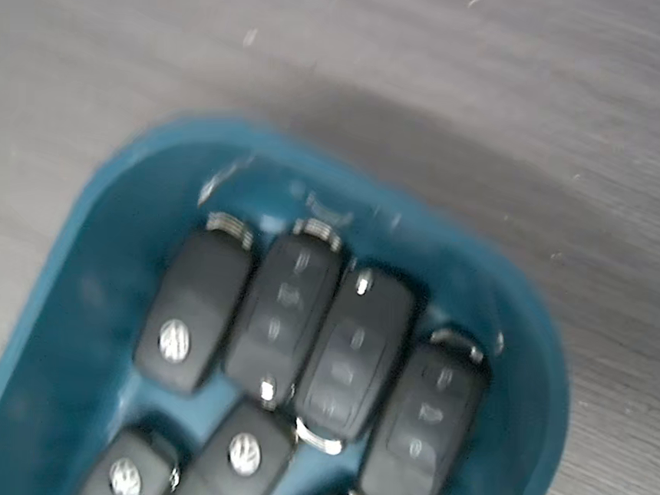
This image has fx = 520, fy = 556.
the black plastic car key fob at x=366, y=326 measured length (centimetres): 7
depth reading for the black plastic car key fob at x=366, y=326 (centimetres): 19
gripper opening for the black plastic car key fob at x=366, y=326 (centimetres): 3
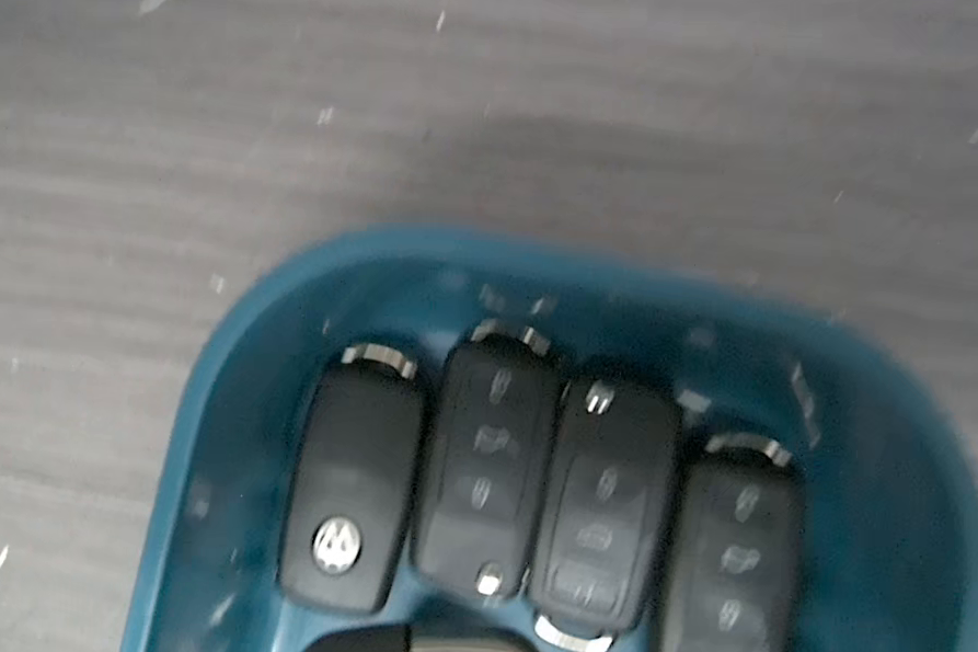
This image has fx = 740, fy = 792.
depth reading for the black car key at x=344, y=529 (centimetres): 19
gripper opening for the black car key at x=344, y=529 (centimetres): 3
